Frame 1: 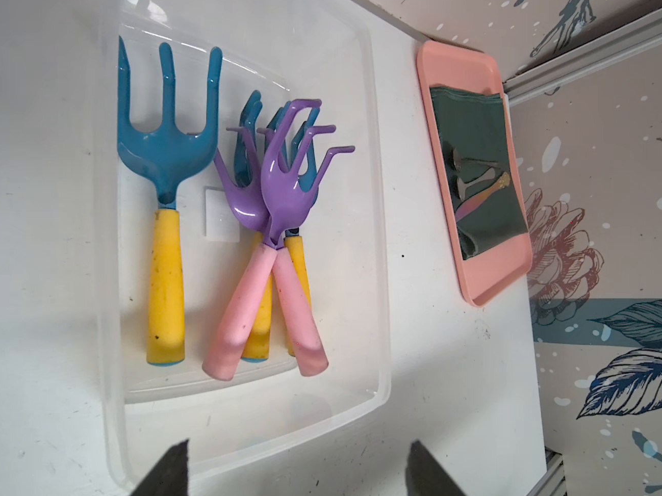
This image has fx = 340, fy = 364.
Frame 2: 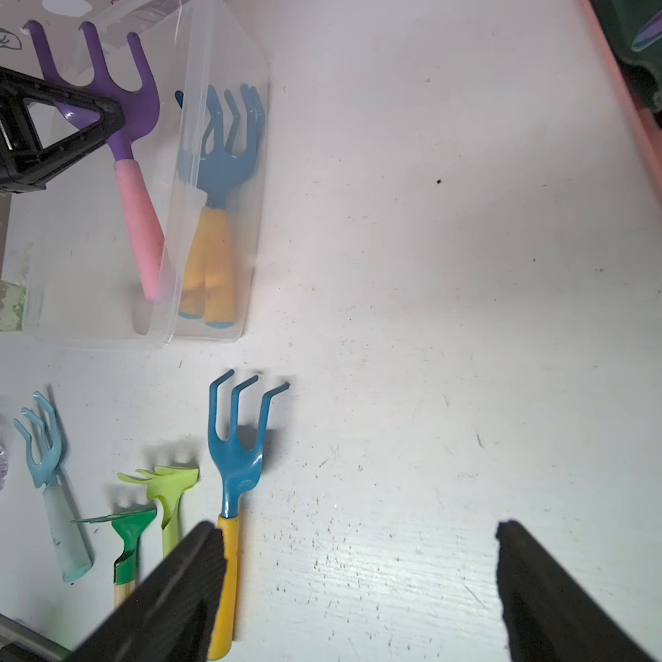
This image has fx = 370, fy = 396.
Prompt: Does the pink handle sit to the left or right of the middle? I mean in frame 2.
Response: left

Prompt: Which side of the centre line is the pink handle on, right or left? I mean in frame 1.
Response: left

